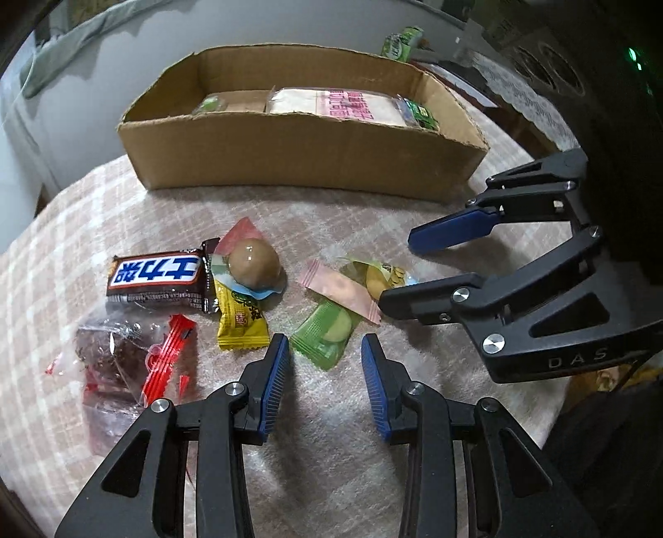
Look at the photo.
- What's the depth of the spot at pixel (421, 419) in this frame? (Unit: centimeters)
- That's 6.4 cm.
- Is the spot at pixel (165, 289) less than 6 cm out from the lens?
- nope
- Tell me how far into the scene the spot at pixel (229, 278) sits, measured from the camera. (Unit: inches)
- Maybe 4.7 in.
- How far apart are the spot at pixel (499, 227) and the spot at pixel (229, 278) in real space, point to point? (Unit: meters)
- Somewhere around 0.219 m.
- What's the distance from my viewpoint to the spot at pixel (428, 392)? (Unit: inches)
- The depth is 2.9 in.
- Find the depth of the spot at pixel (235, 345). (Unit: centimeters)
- Somewhere near 11.2 cm.
